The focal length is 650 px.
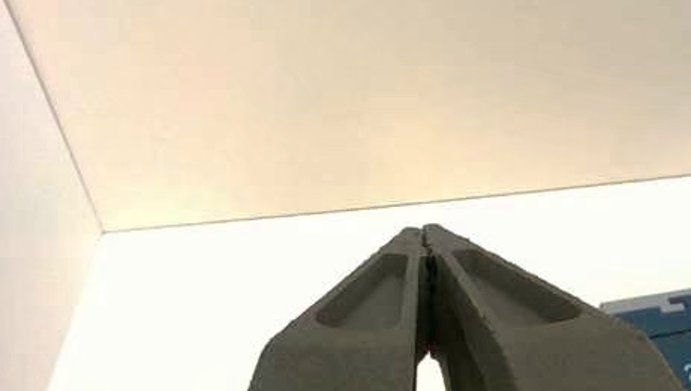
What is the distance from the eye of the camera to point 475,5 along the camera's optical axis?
1.629ft

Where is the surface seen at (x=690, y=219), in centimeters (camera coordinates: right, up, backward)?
(30.9, -2.1, -56.7)

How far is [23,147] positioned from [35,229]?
0.212ft

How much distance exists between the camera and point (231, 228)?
0.62 m

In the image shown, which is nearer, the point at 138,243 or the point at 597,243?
the point at 597,243

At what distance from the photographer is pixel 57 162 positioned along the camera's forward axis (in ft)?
1.83

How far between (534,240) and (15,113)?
0.43 m

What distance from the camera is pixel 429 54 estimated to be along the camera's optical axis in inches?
20.58

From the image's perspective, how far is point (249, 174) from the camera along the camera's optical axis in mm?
595

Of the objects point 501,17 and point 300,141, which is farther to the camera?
point 300,141

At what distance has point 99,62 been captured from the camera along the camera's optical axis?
52.4cm

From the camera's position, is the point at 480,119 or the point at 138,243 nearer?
the point at 480,119

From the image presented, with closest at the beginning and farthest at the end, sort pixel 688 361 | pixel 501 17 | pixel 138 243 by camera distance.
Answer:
1. pixel 688 361
2. pixel 501 17
3. pixel 138 243

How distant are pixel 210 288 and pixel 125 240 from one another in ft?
0.37

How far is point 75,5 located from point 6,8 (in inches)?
2.03

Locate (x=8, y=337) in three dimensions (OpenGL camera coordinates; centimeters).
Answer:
(-23.6, -9.9, -47.7)

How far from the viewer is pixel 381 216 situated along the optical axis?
2.009 feet

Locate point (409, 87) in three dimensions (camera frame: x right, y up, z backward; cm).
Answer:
(5.5, 9.2, -54.1)

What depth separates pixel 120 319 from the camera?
55.6 cm

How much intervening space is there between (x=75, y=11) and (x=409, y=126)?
0.929 feet

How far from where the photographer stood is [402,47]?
518 millimetres

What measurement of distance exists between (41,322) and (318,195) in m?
0.25

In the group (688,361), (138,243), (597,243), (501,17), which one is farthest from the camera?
(138,243)
